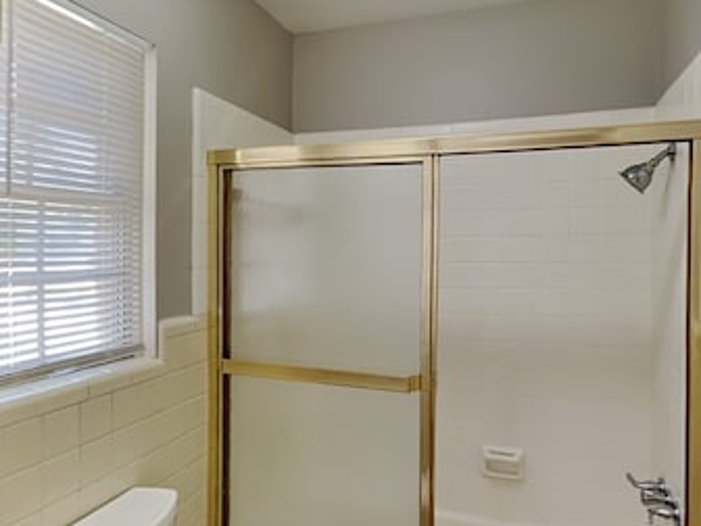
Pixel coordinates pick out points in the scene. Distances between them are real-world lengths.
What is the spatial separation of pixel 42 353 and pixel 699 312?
1.70 meters

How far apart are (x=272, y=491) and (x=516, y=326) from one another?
1.19 metres

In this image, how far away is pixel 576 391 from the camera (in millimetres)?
2377

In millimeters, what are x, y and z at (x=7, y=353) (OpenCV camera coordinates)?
(-816, 219, 1360)

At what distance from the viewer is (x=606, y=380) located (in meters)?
2.33

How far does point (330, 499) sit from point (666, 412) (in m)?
1.17

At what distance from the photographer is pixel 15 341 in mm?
1387

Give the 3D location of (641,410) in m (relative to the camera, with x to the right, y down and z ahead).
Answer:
(1.13, 0.58, 2.29)

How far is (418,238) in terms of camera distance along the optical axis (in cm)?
192

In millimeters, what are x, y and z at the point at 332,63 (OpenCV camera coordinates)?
(-85, -882, 2732)

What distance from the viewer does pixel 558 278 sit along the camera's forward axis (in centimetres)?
241

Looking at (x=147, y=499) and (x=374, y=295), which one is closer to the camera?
(x=147, y=499)

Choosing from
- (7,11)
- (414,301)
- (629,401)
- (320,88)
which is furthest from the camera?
(320,88)

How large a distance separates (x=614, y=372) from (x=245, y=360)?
4.71 ft

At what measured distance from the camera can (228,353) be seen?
2067 mm

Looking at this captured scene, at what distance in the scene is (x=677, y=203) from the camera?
1.79 metres

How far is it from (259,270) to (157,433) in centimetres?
65

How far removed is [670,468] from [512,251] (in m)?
1.00

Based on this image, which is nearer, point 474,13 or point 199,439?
point 199,439

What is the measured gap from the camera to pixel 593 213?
2372mm

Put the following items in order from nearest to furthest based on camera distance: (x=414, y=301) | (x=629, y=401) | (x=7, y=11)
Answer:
(x=7, y=11)
(x=414, y=301)
(x=629, y=401)

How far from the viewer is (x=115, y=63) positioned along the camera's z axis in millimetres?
1726
